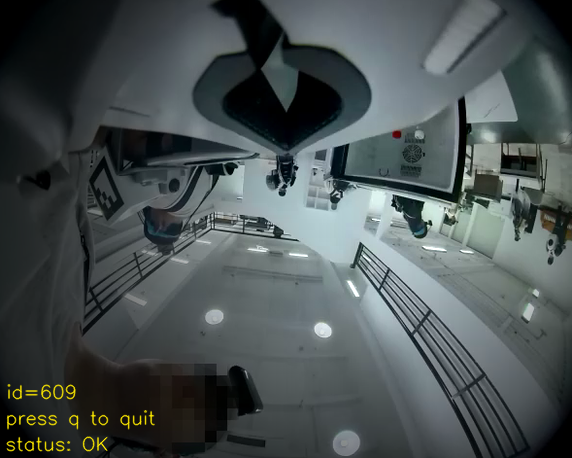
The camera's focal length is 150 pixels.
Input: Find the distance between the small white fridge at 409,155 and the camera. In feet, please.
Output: 1.5 ft.
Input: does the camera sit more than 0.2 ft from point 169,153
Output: Yes.
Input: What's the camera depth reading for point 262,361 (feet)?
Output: 10.7 ft.
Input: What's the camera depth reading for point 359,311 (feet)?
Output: 14.3 ft.
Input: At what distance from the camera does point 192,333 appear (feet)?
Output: 11.4 ft.
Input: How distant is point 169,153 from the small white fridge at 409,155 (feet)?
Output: 2.5 ft.
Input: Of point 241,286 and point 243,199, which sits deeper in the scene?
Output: Point 241,286.
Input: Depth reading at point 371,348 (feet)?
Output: 9.9 ft.
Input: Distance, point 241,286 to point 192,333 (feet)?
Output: 8.5 ft.
